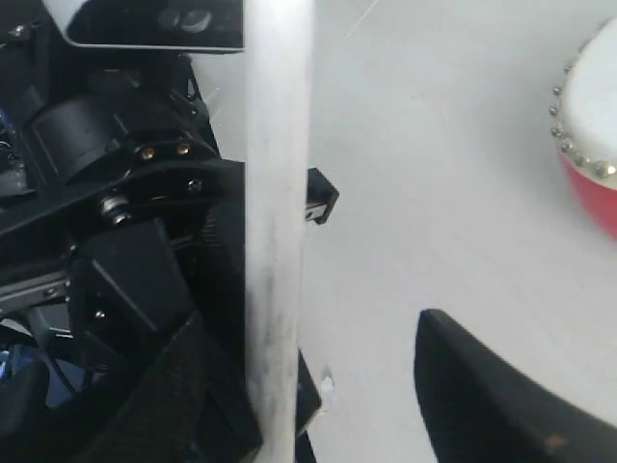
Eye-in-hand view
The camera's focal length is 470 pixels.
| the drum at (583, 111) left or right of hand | right |
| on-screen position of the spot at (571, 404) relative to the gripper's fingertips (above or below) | below |
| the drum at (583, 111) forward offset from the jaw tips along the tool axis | 5 inches |
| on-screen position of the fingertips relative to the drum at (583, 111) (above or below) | below |
